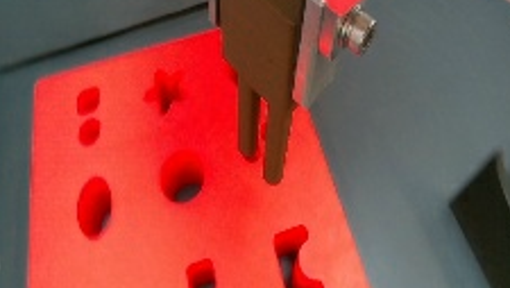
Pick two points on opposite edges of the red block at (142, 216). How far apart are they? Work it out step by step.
Physical size ≈ 23.9 cm
Edges: (30, 216), (343, 216)
Size in the image = 343 - 30 = 313 px
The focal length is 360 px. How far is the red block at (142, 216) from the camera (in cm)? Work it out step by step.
Depth = focal length * physical size / size in the image = 360 * 23.9 / 313 = 27.5 cm
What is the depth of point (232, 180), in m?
0.281
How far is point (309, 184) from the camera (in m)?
0.279
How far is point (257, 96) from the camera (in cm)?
17.5
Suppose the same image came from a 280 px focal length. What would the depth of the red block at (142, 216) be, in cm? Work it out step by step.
Depth = focal length * physical size / size in the image = 280 * 23.9 / 313 = 21.4 cm
